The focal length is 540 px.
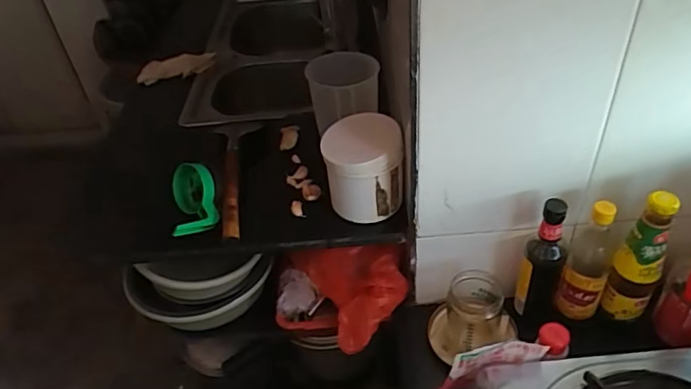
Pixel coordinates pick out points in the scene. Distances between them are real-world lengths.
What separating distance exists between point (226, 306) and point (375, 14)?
62.3 centimetres

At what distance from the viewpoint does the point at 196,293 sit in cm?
93.5

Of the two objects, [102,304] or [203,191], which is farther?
[102,304]

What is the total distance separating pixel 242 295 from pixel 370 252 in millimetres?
238

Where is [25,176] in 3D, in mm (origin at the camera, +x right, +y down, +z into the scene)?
(-1107, -61, 1943)

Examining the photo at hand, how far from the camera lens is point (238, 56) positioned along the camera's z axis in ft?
4.27

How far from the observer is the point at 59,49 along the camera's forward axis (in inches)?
98.18

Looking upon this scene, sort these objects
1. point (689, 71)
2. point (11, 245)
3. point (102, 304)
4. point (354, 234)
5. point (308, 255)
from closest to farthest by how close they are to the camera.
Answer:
1. point (689, 71)
2. point (354, 234)
3. point (308, 255)
4. point (102, 304)
5. point (11, 245)

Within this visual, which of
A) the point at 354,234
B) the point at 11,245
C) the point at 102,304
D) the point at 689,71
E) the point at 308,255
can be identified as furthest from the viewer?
the point at 11,245

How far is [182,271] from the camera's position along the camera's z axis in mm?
902

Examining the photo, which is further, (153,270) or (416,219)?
(153,270)

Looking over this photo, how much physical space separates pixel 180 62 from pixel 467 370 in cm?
86.1

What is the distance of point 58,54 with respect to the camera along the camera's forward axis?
250.8 cm

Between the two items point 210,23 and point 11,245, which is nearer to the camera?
point 210,23

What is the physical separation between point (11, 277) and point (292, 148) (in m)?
1.23

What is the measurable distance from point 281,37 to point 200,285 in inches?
33.42

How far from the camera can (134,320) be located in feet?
5.14

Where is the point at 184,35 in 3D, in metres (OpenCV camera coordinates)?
(-0.491, -0.486, 1.698)

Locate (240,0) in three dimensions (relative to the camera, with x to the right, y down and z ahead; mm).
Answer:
(-276, -511, 1455)

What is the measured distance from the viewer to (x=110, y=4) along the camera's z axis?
5.716 ft

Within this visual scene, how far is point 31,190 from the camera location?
1902mm

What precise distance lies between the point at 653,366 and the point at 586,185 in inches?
10.13

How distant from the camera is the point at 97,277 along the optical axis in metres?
1.69
